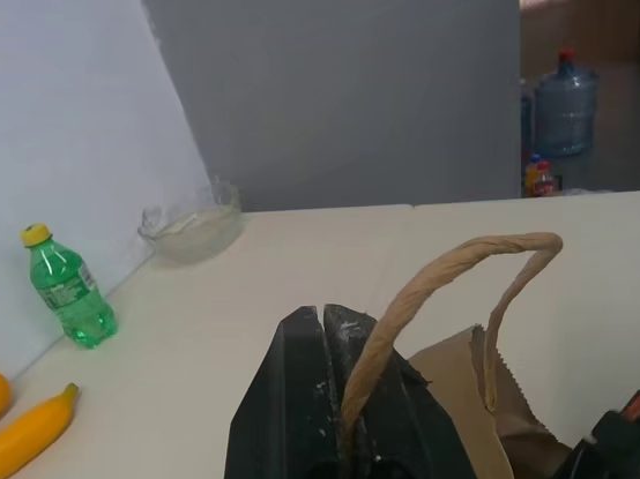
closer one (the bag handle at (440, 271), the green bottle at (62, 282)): the bag handle
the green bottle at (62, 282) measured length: 16.7 centimetres
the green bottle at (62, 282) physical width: 6.1 centimetres
